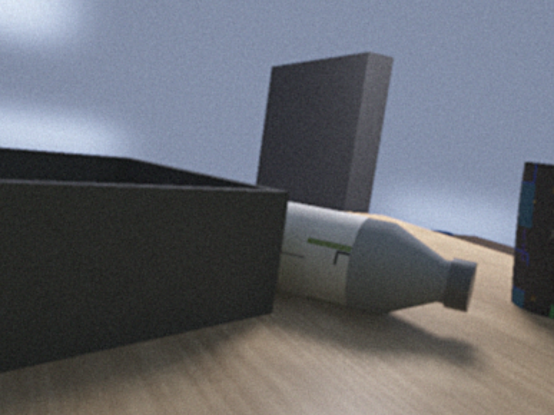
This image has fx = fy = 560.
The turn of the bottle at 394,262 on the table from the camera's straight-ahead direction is 66 deg.
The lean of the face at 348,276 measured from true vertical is 8 deg.
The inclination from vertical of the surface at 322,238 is 31 deg.
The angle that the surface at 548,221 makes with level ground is 86 deg.
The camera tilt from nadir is 83 deg.
